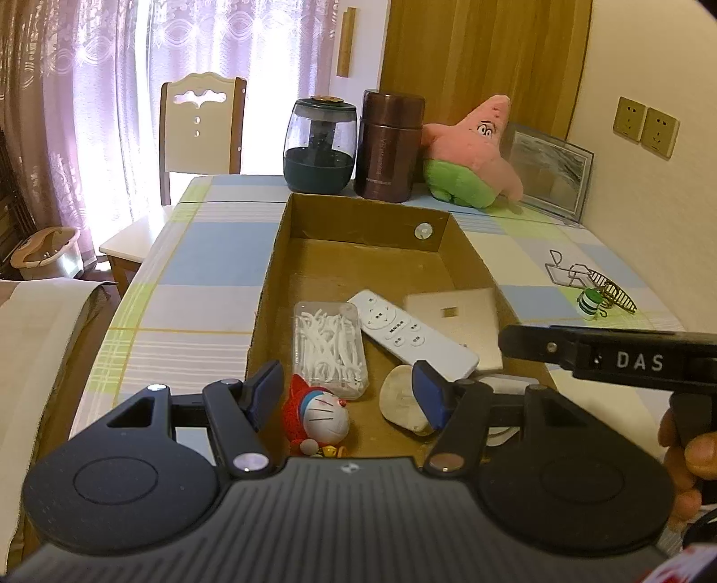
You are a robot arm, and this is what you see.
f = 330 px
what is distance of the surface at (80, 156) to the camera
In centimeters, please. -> 111.8 centimeters
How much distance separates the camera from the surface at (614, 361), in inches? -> 3.9 inches
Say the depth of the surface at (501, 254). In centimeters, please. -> 47.9 centimeters
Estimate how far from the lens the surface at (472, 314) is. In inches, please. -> 11.3 inches
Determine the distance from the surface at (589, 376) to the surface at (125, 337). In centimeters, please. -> 35.1 centimeters
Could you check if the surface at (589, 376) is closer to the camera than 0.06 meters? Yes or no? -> No
